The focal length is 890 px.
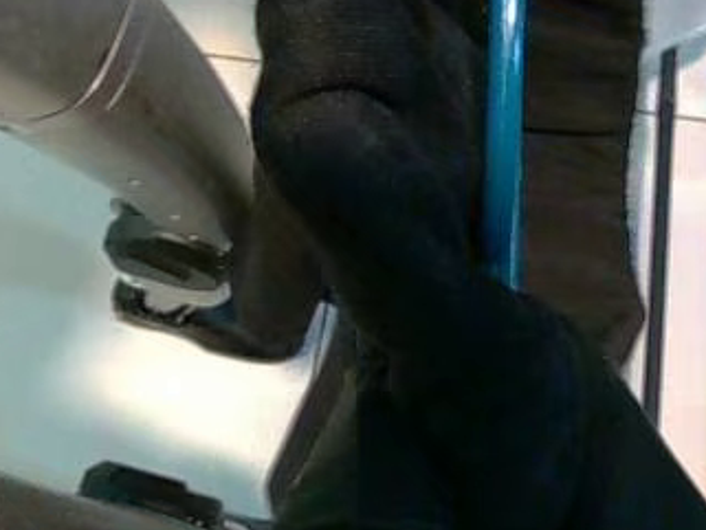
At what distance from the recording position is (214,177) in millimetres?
476

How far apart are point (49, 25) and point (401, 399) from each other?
31.3 centimetres

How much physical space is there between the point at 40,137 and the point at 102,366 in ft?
1.524

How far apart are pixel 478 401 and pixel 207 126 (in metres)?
0.396

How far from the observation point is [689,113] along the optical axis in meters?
0.850

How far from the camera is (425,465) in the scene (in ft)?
0.228

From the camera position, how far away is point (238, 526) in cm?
59.0

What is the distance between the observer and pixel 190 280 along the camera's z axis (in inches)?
22.51

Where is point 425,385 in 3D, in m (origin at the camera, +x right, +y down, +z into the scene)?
(0.006, 0.009, 0.069)

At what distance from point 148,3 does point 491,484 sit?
0.359 metres

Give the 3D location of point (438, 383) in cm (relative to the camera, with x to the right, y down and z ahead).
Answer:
(0.7, 0.9, 6.8)

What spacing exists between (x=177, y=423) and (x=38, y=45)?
0.507 m

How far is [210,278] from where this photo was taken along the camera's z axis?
0.568 meters

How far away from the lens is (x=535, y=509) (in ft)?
0.220

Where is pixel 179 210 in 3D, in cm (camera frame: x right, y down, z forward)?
(-9.4, -3.0, 49.0)

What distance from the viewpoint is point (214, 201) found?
496 mm

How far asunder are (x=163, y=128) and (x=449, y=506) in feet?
1.216

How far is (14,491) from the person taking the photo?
1.102 ft
